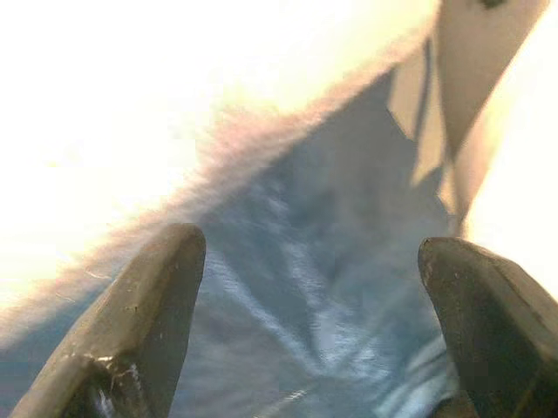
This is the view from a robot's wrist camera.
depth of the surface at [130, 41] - 0.131 m.
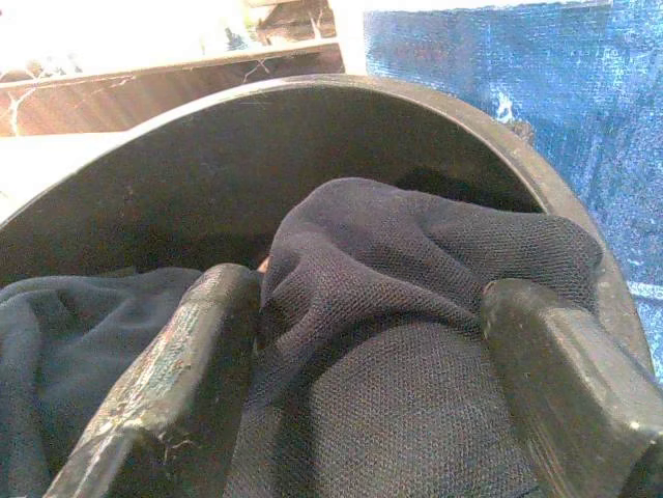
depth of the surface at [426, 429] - 0.081 m.
